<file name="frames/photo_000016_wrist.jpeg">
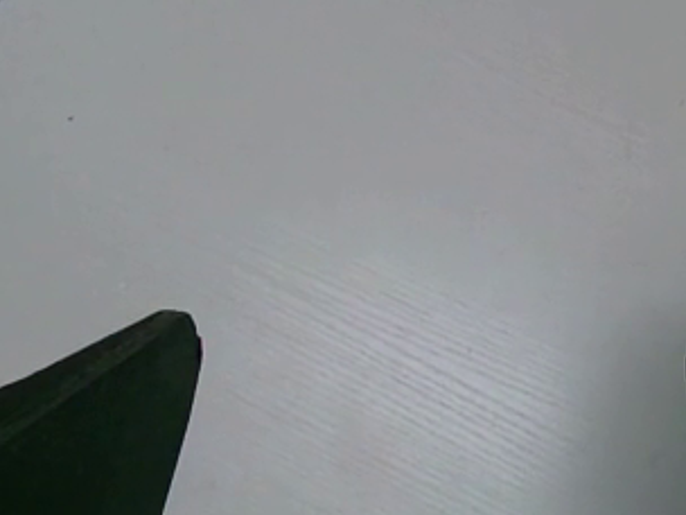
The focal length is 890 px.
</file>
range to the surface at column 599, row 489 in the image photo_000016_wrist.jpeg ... 470 millimeters.
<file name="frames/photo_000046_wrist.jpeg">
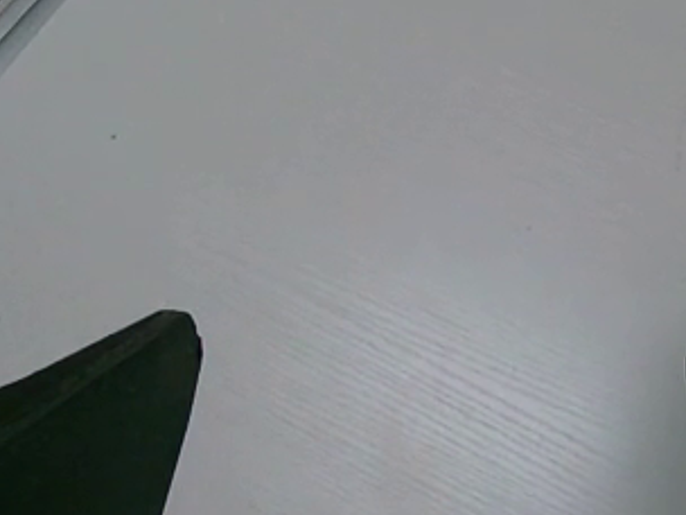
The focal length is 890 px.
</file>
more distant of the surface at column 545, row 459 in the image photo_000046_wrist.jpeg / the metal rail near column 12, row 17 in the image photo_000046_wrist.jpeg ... The metal rail near column 12, row 17 in the image photo_000046_wrist.jpeg.
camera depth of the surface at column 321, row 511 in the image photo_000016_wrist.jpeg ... 452 millimeters.
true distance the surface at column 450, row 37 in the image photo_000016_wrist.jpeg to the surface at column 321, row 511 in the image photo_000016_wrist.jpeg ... 300 millimeters.
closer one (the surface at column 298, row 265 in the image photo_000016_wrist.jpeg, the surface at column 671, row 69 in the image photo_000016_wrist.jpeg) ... The surface at column 298, row 265 in the image photo_000016_wrist.jpeg.
